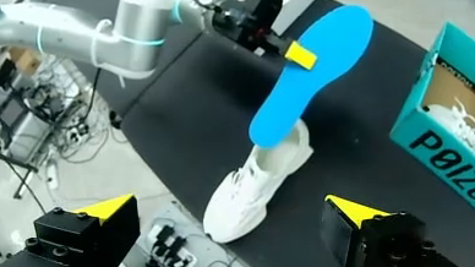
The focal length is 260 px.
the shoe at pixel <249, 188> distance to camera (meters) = 0.428
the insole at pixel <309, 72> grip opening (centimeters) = 7.1
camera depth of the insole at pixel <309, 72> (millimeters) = 358
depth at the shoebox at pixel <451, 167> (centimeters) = 38.5
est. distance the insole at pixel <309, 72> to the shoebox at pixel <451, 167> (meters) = 0.385
